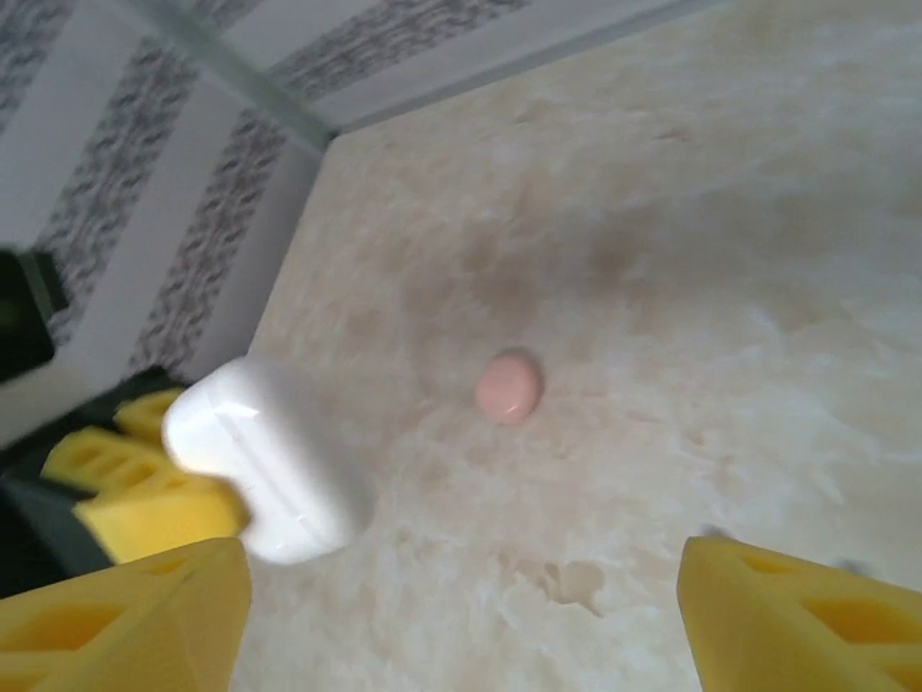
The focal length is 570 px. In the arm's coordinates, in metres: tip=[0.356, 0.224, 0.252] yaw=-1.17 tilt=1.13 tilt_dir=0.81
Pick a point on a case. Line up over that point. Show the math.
Case: pixel (267, 454)
Where the gripper would land: (807, 632)
Offset right in the picture ≈ -0.061 m
Offset up in the picture ≈ 0.032 m
Picture right, in the arm's axes = (cos(yaw), sin(yaw)) = (cos(-1.17), sin(-1.17)) = (0.390, -0.921)
Picture up, in the arm's axes = (-sin(yaw), cos(yaw)) = (0.921, 0.390)
Move = offset right × picture right + offset up × picture up = -0.061 × (0.390, -0.921) + 0.032 × (0.921, 0.390) = (0.006, 0.069) m
Target = tip + move = (0.356, 0.224) + (0.006, 0.069) = (0.362, 0.293) m
Distance to move = √(0.006² + 0.069²) = 0.069 m
Lined up to begin with (within 0.02 m)? 0.069 ≥ 0.02, so no
